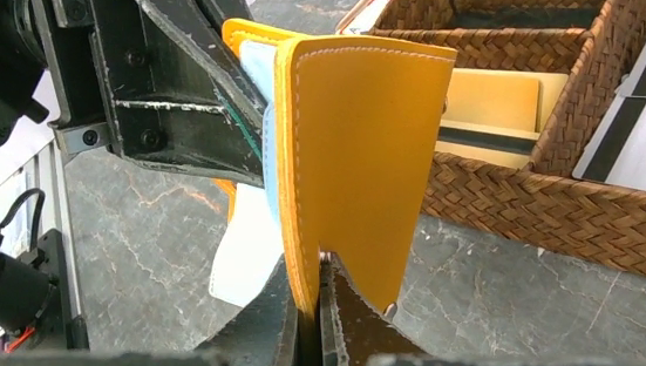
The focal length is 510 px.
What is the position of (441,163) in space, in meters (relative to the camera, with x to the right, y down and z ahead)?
(0.065, -0.010, 0.282)

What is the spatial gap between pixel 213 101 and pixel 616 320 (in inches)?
9.08

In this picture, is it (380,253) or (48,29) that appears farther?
(48,29)

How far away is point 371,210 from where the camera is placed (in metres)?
0.125

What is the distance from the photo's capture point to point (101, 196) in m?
0.581

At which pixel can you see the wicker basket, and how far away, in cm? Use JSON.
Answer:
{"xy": [596, 221], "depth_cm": 24.2}

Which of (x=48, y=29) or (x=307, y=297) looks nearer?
(x=307, y=297)

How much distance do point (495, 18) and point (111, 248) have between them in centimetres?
41.7

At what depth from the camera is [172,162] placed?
18.4 cm

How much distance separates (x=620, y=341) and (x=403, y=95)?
0.693 feet

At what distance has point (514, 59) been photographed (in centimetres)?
31.7

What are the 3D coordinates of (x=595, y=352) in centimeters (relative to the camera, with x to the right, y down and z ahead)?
(13.9, 8.7, 25.6)

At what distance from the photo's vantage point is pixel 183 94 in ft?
0.587

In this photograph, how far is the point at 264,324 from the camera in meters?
0.090

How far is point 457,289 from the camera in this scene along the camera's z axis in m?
0.311

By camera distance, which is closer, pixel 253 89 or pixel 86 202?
pixel 253 89

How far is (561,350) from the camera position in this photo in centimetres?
26.4

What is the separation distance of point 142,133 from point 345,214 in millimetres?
106
